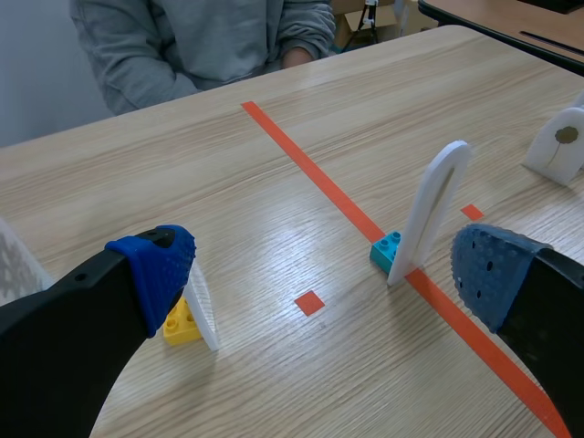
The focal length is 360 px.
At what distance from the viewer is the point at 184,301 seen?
29.7 centimetres

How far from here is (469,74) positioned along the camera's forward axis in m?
0.603

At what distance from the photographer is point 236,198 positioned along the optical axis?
15.87 inches

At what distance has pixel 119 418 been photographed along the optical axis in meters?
0.257

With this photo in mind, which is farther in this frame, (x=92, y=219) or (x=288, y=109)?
(x=288, y=109)

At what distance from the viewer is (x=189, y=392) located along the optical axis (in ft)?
0.885

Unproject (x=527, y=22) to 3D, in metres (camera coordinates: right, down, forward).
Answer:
(0.487, -0.429, 0.745)

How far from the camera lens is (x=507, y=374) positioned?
0.926 ft

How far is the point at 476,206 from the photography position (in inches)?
15.86

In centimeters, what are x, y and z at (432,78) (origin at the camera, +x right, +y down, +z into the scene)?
(22.6, -24.4, 58.9)

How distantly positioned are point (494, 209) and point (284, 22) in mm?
655

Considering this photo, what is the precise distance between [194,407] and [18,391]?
0.230m

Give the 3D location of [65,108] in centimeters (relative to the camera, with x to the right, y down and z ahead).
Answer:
(-68.5, -35.5, 106.3)

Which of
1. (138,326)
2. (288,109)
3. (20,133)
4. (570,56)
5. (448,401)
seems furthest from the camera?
(20,133)

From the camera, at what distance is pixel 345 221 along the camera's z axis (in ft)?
1.261

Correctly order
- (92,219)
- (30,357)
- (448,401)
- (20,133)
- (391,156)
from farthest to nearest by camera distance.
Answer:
(20,133) → (391,156) → (92,219) → (448,401) → (30,357)

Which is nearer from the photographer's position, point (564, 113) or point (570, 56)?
point (564, 113)

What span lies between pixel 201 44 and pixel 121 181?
414mm

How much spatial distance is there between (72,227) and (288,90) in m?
0.359

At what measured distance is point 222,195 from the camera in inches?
15.98

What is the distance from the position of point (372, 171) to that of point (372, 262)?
0.446ft

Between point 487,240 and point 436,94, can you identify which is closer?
point 487,240
